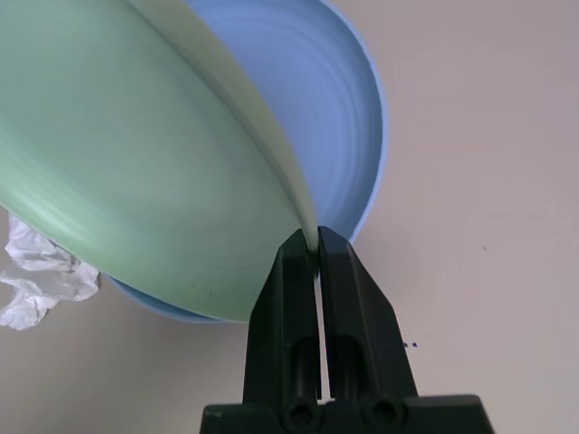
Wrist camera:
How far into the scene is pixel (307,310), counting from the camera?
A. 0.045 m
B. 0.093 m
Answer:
B. 0.093 m
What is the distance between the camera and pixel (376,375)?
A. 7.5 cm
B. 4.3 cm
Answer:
A. 7.5 cm
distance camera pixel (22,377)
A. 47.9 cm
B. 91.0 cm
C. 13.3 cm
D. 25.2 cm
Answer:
D. 25.2 cm
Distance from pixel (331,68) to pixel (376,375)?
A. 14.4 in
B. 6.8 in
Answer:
B. 6.8 in
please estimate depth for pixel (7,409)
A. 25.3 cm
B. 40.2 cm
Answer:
A. 25.3 cm
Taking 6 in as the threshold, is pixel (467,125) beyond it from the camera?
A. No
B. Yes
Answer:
B. Yes
